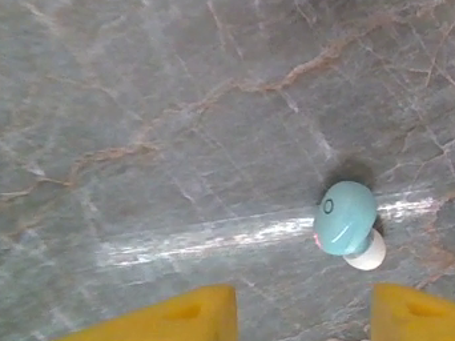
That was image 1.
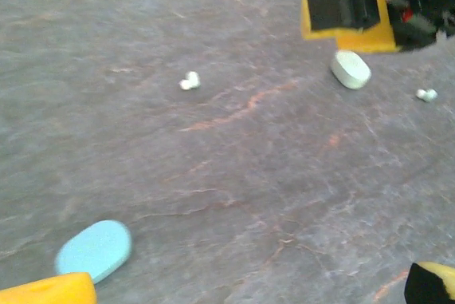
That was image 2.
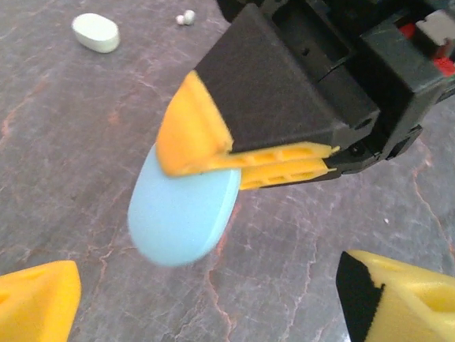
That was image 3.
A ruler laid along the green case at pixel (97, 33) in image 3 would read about 62 millimetres.
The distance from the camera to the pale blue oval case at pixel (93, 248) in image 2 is 259 millimetres.
